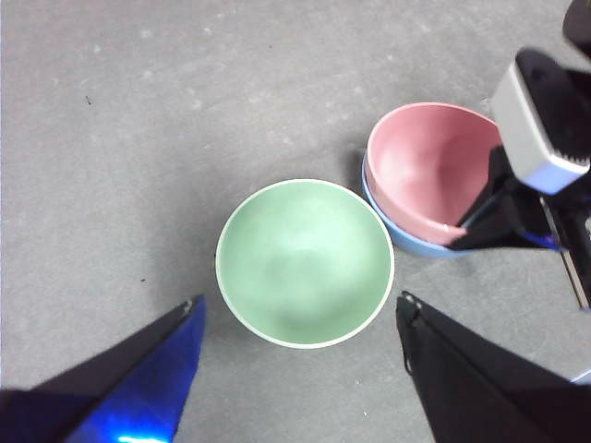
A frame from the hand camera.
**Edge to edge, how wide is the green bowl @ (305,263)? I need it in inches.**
Around 6 inches across.

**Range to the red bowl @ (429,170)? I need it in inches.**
Maybe 17 inches.

